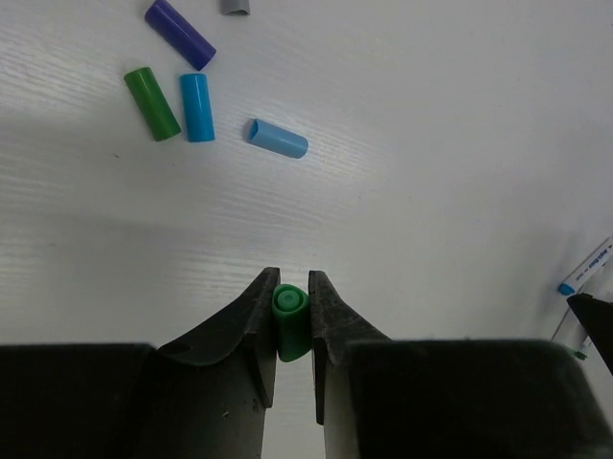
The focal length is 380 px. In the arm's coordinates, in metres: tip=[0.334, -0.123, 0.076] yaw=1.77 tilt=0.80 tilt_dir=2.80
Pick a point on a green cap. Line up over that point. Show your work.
Green cap: at (290, 301)
Spot straight below the gripper: (244, 241)
Offset right in the picture ≈ -0.015 m (as if seen from straight overhead; perspective puts the point's pixel right of the landing spot)
Offset up in the picture ≈ 0.003 m
Picture right, in the arm's axes = (cos(yaw), sin(yaw)) = (cos(1.77), sin(1.77)) = (-0.198, 0.980)
Picture up, in the arm's axes = (-sin(yaw), cos(yaw)) = (-0.980, -0.198)
Move = offset right × picture right + offset up × picture up = -0.015 × (-0.198, 0.980) + 0.003 × (-0.980, -0.198) = (0.000, -0.015) m
Goal = tip + move = (0.334, -0.123) + (0.000, -0.015) = (0.334, -0.138) m
Length of the move = √(0.000² + (-0.015)²) = 0.015 m
Lined up already (within 0.02 m)? 0.015 < 0.02, so yes
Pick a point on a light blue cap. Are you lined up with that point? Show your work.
Light blue cap: at (266, 136)
Spot straight below the gripper: (244, 241)
Offset right in the picture ≈ 0.011 m
Offset up in the picture ≈ 0.055 m
Picture right, in the arm's axes = (cos(yaw), sin(yaw)) = (cos(1.77), sin(1.77)) = (-0.198, 0.980)
Picture up, in the arm's axes = (-sin(yaw), cos(yaw)) = (-0.980, -0.198)
Move = offset right × picture right + offset up × picture up = 0.011 × (-0.198, 0.980) + 0.055 × (-0.980, -0.198) = (-0.056, 0.000) m
Goal = tip + move = (0.334, -0.123) + (-0.056, 0.000) = (0.278, -0.123) m
Length of the move = √((-0.056)² + 0.000²) = 0.056 m
Lined up (within 0.02 m)? 0.056 ≥ 0.02, so no
